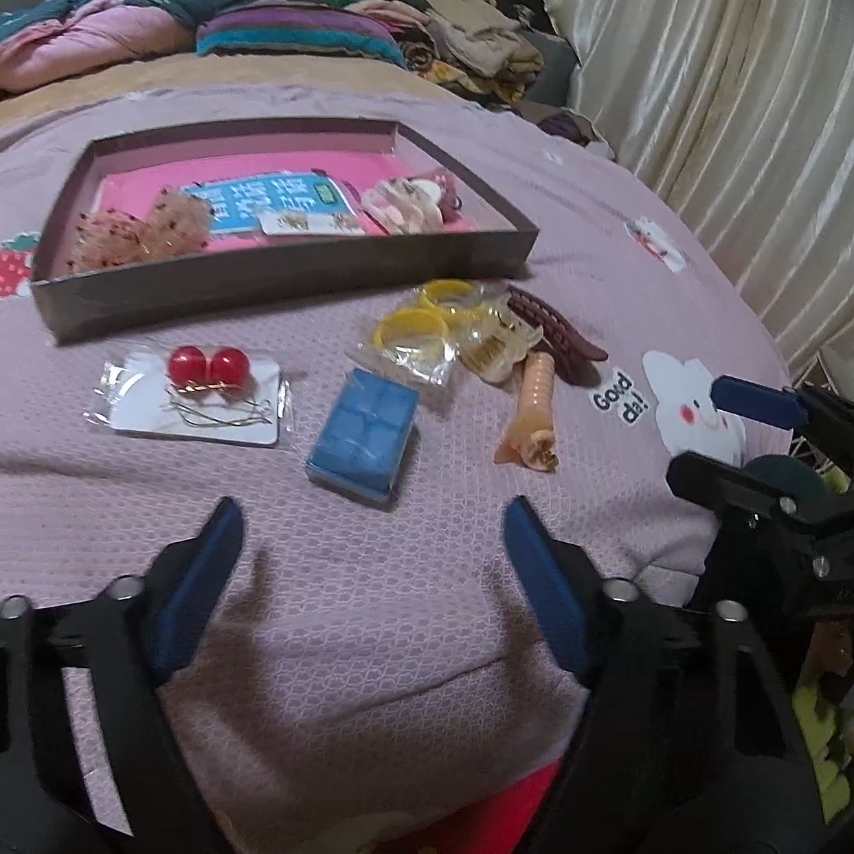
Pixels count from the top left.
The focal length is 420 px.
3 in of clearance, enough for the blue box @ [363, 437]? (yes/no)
Yes
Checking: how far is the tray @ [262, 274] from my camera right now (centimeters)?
Approximately 19.6 cm.
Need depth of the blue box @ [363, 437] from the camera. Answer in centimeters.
Roughly 14.9 cm.
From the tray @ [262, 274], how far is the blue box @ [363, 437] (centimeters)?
They're about 10.1 cm apart.
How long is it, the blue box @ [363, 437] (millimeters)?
47 mm, roughly.
